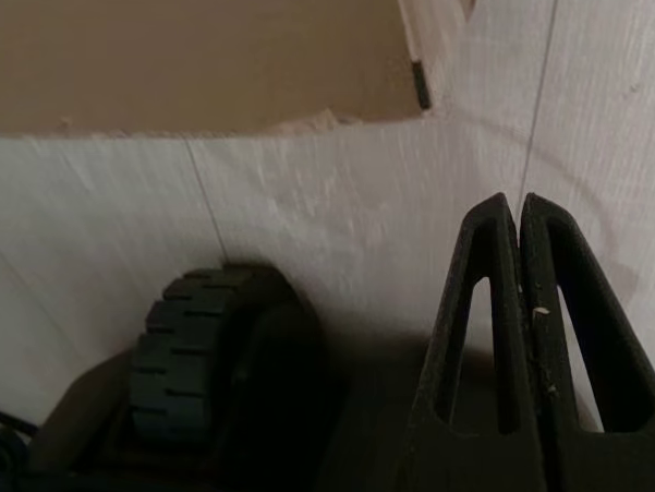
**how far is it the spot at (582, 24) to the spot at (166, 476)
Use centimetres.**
About 32.5 cm

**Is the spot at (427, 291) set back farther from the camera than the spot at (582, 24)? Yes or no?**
Yes

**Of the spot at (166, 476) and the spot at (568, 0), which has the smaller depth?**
The spot at (568, 0)

